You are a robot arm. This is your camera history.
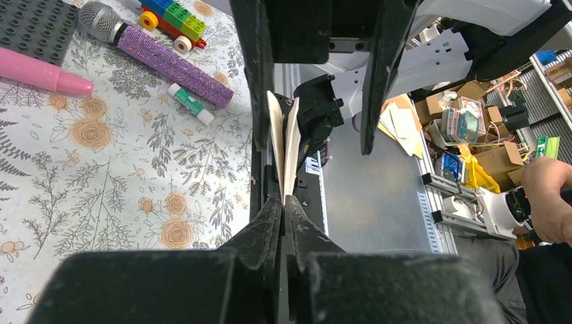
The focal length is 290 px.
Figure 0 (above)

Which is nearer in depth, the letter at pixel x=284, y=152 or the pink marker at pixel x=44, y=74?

letter

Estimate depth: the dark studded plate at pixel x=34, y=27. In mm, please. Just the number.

379

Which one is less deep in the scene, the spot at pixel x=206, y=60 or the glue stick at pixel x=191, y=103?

glue stick at pixel x=191, y=103

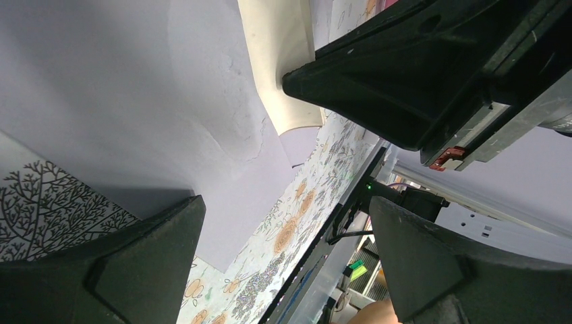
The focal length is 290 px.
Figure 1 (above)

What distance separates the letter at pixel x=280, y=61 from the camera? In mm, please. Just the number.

152

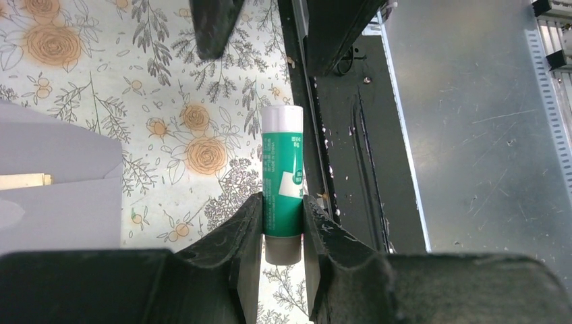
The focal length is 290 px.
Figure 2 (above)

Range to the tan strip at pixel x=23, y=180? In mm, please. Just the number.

244

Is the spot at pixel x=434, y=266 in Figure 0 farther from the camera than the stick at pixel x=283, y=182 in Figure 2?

no

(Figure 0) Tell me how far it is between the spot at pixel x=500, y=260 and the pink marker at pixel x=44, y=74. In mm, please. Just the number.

1144

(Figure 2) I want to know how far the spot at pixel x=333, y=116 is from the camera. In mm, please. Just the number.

362

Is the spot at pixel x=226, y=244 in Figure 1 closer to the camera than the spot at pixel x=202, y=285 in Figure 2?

no

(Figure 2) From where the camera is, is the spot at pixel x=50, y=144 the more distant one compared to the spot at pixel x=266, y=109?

yes

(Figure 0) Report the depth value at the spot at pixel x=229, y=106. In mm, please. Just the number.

529

